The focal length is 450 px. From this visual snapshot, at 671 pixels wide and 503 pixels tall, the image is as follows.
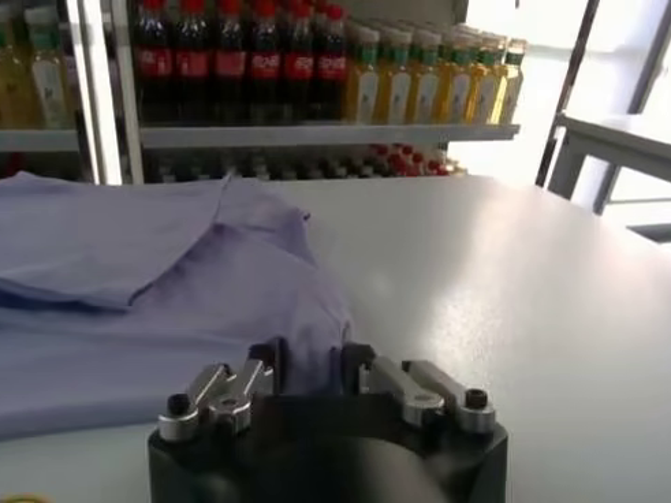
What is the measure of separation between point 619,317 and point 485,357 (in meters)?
0.113

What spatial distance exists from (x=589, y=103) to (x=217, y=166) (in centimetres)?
168.5

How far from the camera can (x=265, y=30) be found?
2.854 feet

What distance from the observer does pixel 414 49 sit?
985 millimetres

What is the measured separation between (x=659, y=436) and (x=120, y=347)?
0.884 feet

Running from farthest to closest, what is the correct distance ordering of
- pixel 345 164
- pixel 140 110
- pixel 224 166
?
pixel 345 164 > pixel 224 166 > pixel 140 110

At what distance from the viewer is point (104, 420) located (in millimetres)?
180

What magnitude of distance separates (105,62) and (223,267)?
23.83 inches

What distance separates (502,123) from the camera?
3.677 ft

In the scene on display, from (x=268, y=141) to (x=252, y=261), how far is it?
0.688m

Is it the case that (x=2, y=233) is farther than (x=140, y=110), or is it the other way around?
(x=140, y=110)

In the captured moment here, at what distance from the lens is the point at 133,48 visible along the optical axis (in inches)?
32.01

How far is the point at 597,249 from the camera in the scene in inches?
15.24

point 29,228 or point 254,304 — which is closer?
point 254,304

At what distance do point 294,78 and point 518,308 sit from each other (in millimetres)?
766

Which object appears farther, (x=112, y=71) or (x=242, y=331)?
(x=112, y=71)

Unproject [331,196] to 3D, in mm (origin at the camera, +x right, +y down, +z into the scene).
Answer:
(-5, -53, 435)

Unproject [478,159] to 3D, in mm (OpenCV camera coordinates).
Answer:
(551, -357, 1779)

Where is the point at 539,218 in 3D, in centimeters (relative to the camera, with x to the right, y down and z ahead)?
(19.1, -3.2, 43.8)

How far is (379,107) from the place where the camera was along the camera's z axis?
101.5 cm

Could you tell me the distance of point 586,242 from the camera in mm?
396

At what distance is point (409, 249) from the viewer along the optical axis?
0.352 metres

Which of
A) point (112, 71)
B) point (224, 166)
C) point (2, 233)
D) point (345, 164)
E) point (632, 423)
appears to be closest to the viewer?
point (632, 423)
